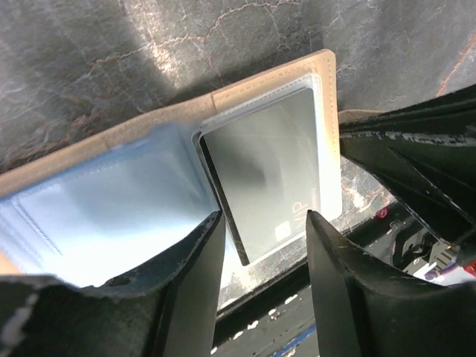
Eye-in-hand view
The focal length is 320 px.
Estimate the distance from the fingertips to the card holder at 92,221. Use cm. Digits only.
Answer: 7.1
